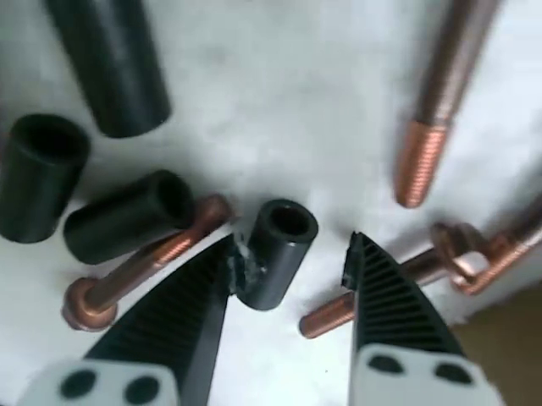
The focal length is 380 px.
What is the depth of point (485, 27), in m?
0.089
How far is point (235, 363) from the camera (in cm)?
19.2
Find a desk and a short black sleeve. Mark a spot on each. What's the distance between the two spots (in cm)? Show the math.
Desk: at (254, 68), depth ~ 10.0 cm
Short black sleeve: at (279, 254), depth ~ 12.3 cm
Gap across the image ~ 5.2 cm
Depth gap = 12.3 - 10.0 = 2.3 cm
Straight-line distance = sqrt(gap across the image**2 + depth gap**2) = sqrt(5.2**2 + 2.3**2) = 5.7 cm
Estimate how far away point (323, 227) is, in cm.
13.7
